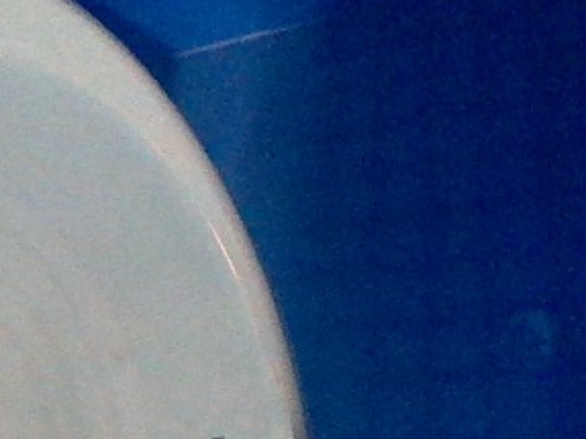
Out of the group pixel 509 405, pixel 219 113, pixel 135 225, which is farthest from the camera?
pixel 219 113

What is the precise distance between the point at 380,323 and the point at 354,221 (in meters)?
0.05

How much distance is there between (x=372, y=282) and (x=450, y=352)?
1.63 inches

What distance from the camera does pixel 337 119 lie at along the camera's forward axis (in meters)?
0.36

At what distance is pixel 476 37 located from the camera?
35.0 cm

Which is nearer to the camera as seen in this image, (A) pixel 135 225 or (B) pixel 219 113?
(A) pixel 135 225

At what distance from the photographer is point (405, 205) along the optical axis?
1.078 feet

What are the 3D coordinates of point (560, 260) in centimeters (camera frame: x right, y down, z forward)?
(9.2, 1.5, 29.4)

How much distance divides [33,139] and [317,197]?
22.1 cm

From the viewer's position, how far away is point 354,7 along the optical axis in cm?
38.6

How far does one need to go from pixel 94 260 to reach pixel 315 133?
0.803 ft

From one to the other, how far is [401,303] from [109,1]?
203 millimetres

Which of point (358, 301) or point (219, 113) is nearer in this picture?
point (358, 301)

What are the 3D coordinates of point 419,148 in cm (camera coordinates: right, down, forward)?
(5.0, -2.8, 33.8)

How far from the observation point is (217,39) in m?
0.41

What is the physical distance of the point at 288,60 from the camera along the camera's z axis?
38.8cm

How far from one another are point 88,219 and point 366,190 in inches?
8.74

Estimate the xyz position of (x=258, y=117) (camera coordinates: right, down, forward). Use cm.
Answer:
(-1.7, -4.6, 37.9)

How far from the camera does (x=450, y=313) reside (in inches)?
11.80

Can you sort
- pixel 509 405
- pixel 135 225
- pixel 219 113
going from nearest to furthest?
1. pixel 135 225
2. pixel 509 405
3. pixel 219 113

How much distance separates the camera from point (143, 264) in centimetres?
11.9

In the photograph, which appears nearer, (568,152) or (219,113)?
(568,152)

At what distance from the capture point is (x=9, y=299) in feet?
0.45
